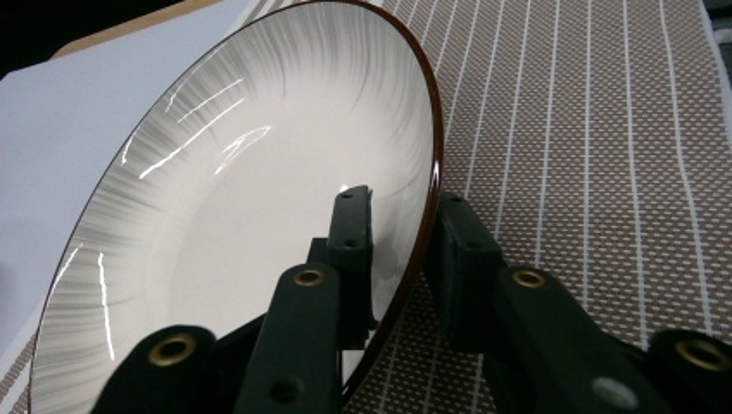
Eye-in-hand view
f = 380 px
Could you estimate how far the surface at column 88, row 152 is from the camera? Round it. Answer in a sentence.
The surface at column 88, row 152 sits 11in from the camera.
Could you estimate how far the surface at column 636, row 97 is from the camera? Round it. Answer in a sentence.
The surface at column 636, row 97 sits 5in from the camera.
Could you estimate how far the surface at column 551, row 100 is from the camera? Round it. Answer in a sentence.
The surface at column 551, row 100 sits 6in from the camera.
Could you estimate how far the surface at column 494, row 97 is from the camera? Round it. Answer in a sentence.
The surface at column 494, row 97 sits 6in from the camera.
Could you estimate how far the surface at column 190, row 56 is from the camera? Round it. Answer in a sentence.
The surface at column 190, row 56 sits 13in from the camera.
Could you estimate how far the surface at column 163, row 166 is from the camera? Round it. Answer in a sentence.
The surface at column 163, row 166 sits 7in from the camera.
